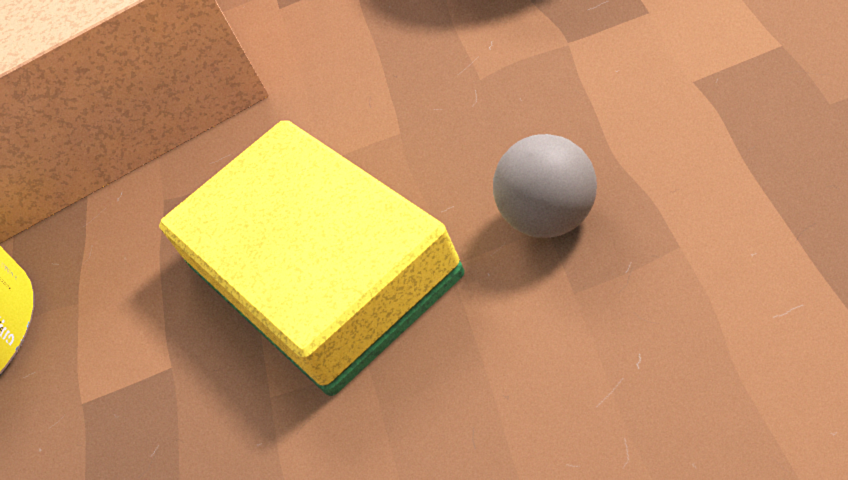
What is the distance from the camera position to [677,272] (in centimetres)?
34.6

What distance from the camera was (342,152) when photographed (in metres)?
0.435

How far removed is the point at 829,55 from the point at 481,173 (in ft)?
0.445

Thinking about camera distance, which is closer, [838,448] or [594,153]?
[838,448]

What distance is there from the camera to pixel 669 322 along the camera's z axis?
33.5 cm

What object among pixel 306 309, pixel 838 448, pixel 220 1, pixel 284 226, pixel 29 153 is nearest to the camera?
pixel 838 448

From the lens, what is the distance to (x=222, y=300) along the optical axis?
402 millimetres

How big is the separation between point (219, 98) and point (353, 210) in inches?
4.95

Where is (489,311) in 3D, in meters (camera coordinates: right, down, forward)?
(0.023, 0.025, 0.360)

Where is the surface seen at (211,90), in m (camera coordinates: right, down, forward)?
(-0.094, -0.066, 0.461)

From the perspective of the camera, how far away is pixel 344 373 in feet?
1.163

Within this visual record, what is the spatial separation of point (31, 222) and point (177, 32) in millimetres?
111

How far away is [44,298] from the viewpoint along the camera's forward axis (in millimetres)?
435

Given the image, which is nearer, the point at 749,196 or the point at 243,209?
the point at 749,196

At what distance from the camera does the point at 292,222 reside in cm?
37.7

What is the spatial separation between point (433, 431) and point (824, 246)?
13.9 cm

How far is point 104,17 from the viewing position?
0.422 metres
